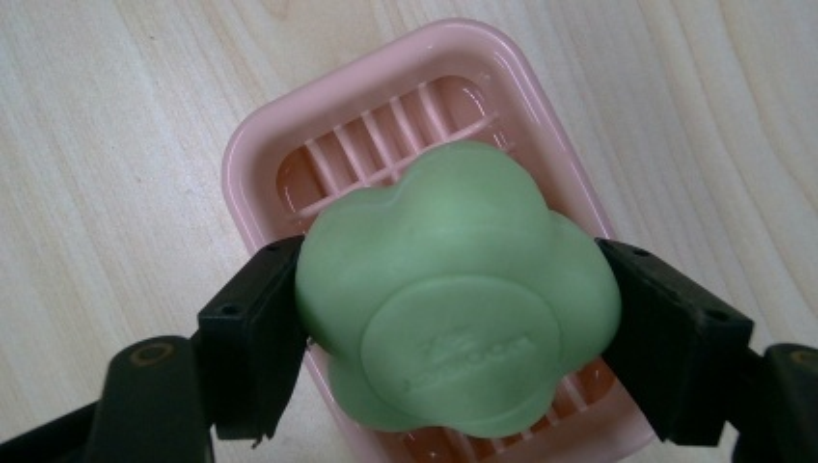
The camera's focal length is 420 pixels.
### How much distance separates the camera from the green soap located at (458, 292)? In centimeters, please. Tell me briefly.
The depth of the green soap located at (458, 292) is 6.4 centimeters.

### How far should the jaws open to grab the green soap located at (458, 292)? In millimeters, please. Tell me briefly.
The span of the green soap located at (458, 292) from edge to edge is 52 millimeters.

